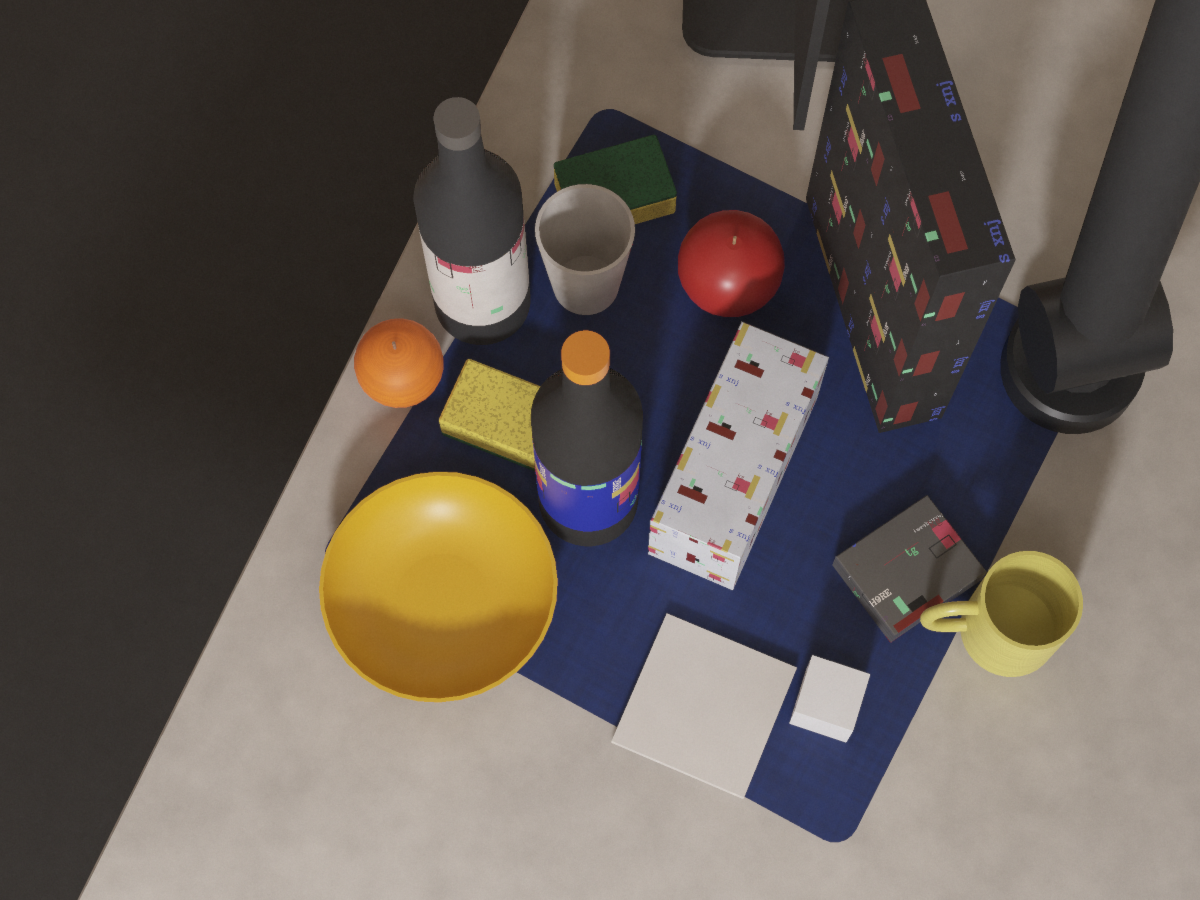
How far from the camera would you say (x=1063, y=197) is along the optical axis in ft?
5.365

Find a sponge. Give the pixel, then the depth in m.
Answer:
[491, 413], 1.540 m

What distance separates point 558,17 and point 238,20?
0.934 meters

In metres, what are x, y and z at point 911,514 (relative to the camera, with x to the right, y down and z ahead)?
(0.233, 0.048, 1.522)

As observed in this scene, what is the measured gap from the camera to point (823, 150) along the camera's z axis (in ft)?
5.015

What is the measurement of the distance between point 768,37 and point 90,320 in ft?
3.405

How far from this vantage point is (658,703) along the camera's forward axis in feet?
4.898

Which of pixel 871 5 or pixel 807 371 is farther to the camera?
pixel 807 371

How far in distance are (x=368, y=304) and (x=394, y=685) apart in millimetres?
981

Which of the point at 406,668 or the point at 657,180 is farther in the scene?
the point at 657,180

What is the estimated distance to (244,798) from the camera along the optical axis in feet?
4.855

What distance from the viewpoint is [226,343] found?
2372mm

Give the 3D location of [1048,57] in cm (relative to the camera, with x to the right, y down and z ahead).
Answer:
(36.9, -32.3, 167.6)

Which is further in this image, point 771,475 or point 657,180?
point 657,180

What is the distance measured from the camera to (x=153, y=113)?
8.099 feet

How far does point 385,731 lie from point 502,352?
1.014 ft

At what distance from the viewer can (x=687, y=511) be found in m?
1.456

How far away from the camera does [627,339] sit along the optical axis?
159.4 centimetres
